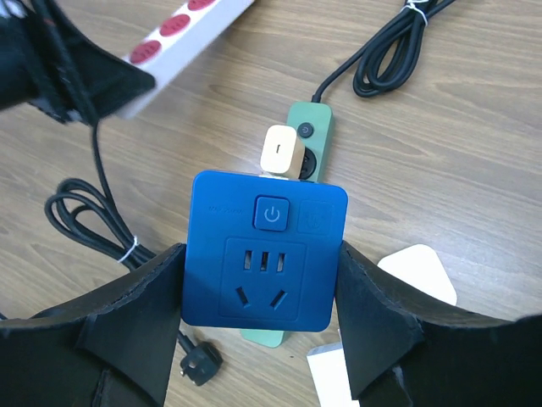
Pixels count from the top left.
Would the green power strip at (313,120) need a longer hook than the blue square plug adapter to pull it in to the camera?
1. no
2. yes
Answer: 2
Suppose someone stood far beyond both objects, looking straight back toward the camera. Which would be farther from them, the blue square plug adapter or the green power strip?
1. the green power strip
2. the blue square plug adapter
Answer: 2
